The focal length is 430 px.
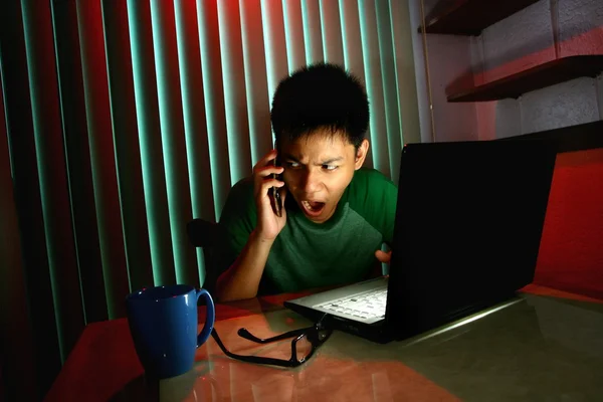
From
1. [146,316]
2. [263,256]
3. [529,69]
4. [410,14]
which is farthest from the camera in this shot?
[410,14]

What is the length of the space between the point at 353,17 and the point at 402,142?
2.20ft

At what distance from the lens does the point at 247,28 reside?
1991 mm

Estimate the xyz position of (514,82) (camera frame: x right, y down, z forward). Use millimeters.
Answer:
(776, -431, 1563)

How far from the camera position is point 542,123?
1.68m

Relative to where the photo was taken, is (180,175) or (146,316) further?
(180,175)

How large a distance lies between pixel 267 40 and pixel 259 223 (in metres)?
1.24

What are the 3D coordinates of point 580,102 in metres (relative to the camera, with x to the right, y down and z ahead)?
(0.98, -0.35, 1.51)

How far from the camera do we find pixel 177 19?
1.92 m

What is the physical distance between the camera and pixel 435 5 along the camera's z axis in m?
2.16

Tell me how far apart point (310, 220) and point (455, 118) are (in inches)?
48.5

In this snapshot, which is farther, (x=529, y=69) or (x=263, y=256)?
(x=529, y=69)

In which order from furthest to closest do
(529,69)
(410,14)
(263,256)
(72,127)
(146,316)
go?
(410,14), (72,127), (529,69), (263,256), (146,316)

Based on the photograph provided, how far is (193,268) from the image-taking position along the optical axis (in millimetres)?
1932

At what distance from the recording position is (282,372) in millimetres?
538

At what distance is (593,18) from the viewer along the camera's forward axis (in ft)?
4.68

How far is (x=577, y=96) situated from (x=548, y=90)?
0.13 m

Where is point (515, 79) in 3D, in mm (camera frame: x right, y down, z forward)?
(760, -431, 1522)

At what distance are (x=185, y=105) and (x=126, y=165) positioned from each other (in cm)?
37

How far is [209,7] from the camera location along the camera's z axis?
1.93 meters

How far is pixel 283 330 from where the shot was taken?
2.34 ft

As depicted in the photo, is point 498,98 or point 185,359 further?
point 498,98

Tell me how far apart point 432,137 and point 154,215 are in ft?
4.70
